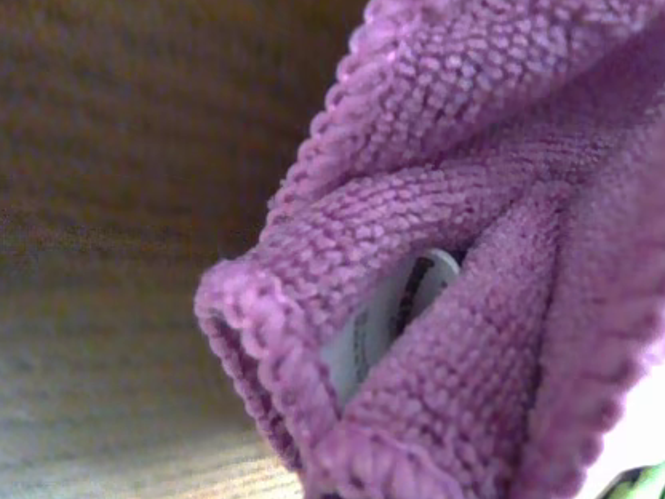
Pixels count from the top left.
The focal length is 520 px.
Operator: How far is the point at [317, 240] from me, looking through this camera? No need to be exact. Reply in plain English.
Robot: The camera is 70 millimetres from the point at [317, 240].
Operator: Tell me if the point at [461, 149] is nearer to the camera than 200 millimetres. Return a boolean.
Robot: true
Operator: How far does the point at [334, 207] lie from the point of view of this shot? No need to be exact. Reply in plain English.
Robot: Approximately 72 millimetres.
